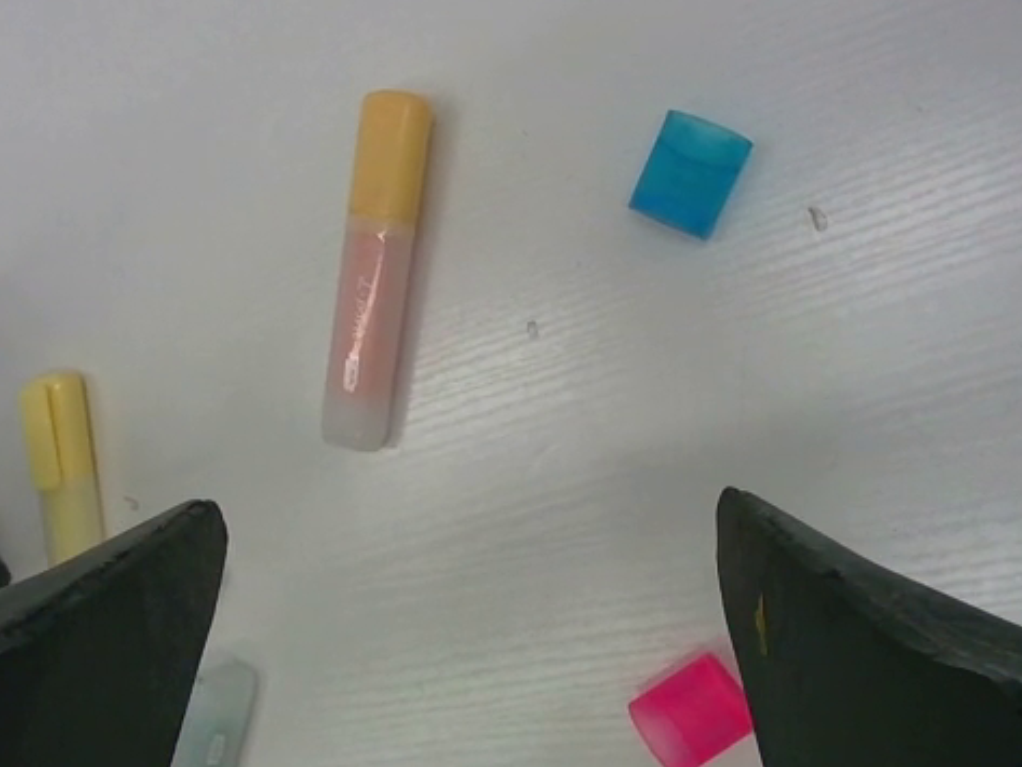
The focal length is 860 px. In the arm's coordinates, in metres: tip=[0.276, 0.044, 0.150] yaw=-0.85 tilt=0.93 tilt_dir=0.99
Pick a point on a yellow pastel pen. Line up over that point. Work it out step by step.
Yellow pastel pen: at (52, 398)
Spot straight below the gripper: (620, 467)
Gap right in the image ≈ -0.217 m
Gap up in the image ≈ 0.026 m
Image right, in the arm's axes = (cos(yaw), sin(yaw)) = (cos(-0.85), sin(-0.85)) = (0.660, -0.751)
Image up, in the arm's axes = (-sin(yaw), cos(yaw)) = (0.751, 0.660)
Move = gap right · image right + gap up · image up = -0.217 · (0.660, -0.751) + 0.026 · (0.751, 0.660) = (-0.124, 0.180) m
New position = tip + move = (0.276, 0.044) + (-0.124, 0.180) = (0.152, 0.224) m
Distance to move = √((-0.124)² + 0.180²) = 0.219 m
Lined up before moving (within 0.02 m)? 0.219 ≥ 0.02, so no
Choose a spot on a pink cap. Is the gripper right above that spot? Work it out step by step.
Pink cap: at (692, 714)
Spot straight below the gripper: (620, 467)
Gap right in the image ≈ 0.022 m
Gap up in the image ≈ -0.074 m
Image right, in the arm's axes = (cos(yaw), sin(yaw)) = (cos(-0.85), sin(-0.85)) = (0.660, -0.751)
Image up, in the arm's axes = (-sin(yaw), cos(yaw)) = (0.751, 0.660)
Move = gap right · image right + gap up · image up = 0.022 · (0.660, -0.751) + (-0.074) · (0.751, 0.660) = (-0.041, -0.065) m
New position = tip + move = (0.276, 0.044) + (-0.041, -0.065) = (0.235, -0.021) m
Distance to move = √((-0.041)² + (-0.065)²) = 0.077 m
Lined up (within 0.02 m)? 0.077 ≥ 0.02, so no
